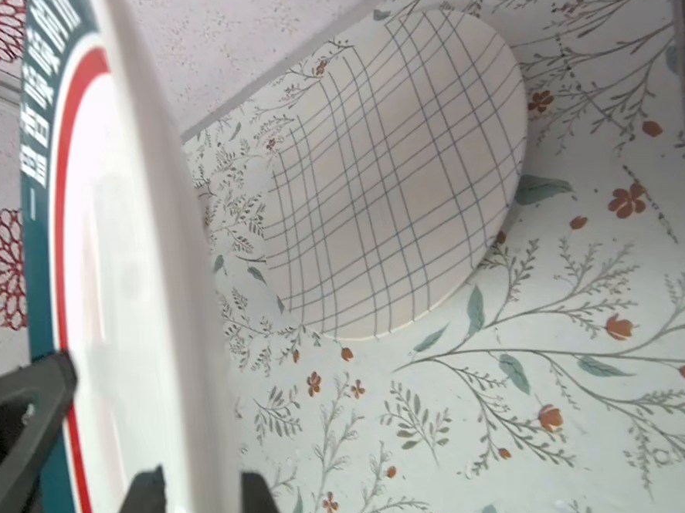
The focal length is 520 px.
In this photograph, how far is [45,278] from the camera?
0.641 ft

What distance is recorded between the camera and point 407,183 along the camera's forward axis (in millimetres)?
423

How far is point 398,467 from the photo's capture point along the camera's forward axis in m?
0.368

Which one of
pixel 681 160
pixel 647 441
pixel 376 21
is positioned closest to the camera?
pixel 647 441

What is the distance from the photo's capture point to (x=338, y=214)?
1.536 ft

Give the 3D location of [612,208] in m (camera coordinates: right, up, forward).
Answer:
(0.137, 0.026, 0.328)

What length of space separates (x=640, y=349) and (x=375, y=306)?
158 mm

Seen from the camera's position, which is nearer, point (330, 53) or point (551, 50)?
point (551, 50)

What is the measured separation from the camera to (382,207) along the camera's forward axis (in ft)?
1.427

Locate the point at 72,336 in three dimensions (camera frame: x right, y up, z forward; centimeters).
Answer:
(-10.6, -3.0, 18.9)

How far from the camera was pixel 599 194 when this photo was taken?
335 mm

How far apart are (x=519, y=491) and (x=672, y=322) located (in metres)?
0.108

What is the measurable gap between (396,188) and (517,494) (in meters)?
0.205

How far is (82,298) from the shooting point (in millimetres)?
182

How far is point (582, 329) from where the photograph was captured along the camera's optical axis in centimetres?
32.1

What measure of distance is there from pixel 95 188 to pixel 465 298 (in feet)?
0.877

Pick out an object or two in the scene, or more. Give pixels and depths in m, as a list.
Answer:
- cream grid plate (395, 174): 0.435 m
